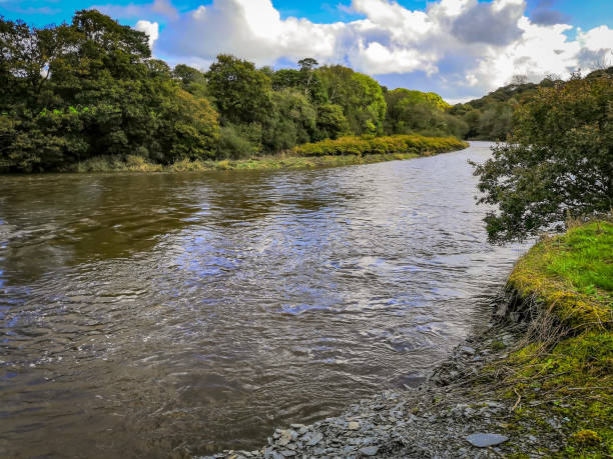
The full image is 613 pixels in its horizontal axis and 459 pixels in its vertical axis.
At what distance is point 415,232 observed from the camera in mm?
12633

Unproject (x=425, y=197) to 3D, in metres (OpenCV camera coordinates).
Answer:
(5.95, -1.61, 20.12)

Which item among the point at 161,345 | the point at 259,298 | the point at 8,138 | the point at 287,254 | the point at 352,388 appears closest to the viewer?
the point at 352,388

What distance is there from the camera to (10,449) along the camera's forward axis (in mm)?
3699

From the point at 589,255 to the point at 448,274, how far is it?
3.05 meters

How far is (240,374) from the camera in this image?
16.4ft

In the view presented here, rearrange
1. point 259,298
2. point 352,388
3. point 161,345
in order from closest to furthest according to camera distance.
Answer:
point 352,388 → point 161,345 → point 259,298

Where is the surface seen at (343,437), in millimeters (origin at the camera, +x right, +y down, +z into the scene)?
(322, 1836, 3535)

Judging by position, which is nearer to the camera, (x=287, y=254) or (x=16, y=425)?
(x=16, y=425)

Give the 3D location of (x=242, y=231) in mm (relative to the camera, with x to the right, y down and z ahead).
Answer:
(-2041, 64, 12875)

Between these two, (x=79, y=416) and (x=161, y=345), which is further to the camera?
(x=161, y=345)

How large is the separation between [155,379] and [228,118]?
40766mm

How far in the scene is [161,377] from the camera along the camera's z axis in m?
4.90

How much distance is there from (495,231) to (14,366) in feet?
29.1

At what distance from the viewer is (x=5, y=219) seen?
14070 mm

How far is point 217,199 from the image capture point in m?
19.4

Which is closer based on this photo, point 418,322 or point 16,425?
point 16,425

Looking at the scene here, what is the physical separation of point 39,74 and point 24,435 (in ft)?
106

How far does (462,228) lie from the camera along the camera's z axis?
517 inches

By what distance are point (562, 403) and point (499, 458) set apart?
84 cm

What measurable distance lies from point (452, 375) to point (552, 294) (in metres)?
1.61

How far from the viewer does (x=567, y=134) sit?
8.43 meters

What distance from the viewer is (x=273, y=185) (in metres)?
25.1
